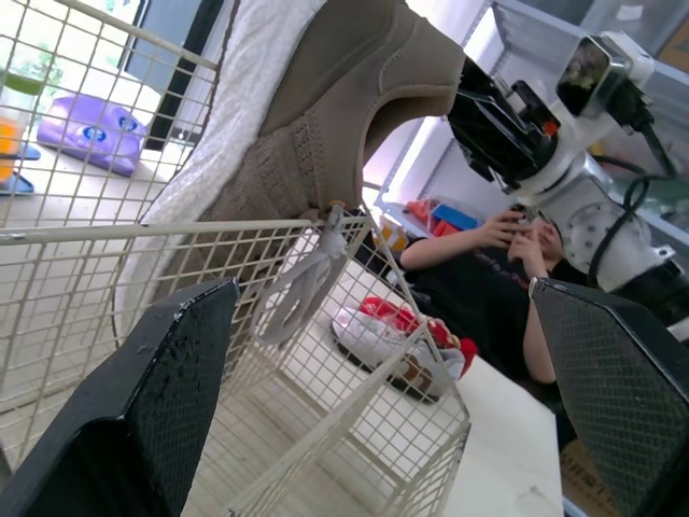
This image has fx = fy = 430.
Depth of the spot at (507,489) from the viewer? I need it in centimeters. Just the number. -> 43.1
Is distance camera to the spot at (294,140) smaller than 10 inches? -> Yes
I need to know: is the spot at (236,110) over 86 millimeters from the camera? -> Yes
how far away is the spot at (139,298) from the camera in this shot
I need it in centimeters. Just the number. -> 18.3
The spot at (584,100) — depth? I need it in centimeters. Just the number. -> 29.5
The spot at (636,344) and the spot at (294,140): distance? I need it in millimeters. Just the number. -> 158
